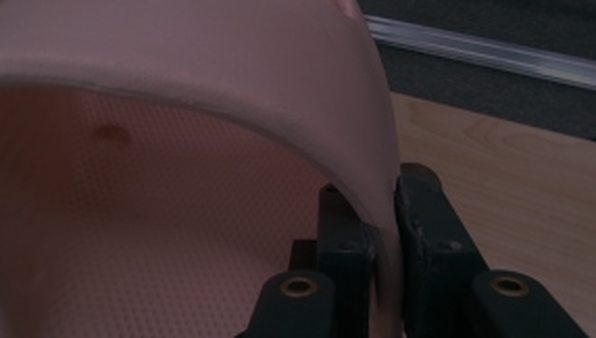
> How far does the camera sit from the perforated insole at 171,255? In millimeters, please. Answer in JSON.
{"result_mm": 169}
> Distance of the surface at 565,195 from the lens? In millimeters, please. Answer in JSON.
{"result_mm": 308}
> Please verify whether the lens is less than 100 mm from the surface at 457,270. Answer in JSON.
{"result": true}
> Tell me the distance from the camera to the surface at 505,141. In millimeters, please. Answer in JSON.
{"result_mm": 341}
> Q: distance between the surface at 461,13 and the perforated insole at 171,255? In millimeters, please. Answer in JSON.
{"result_mm": 1270}
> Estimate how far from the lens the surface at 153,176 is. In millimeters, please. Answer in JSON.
{"result_mm": 181}
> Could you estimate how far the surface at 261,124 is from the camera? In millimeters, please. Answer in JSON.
{"result_mm": 79}
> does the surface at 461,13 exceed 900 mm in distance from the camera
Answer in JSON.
{"result": true}
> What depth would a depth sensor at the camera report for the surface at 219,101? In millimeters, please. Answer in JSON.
{"result_mm": 77}
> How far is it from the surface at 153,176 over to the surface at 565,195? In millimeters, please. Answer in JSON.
{"result_mm": 280}
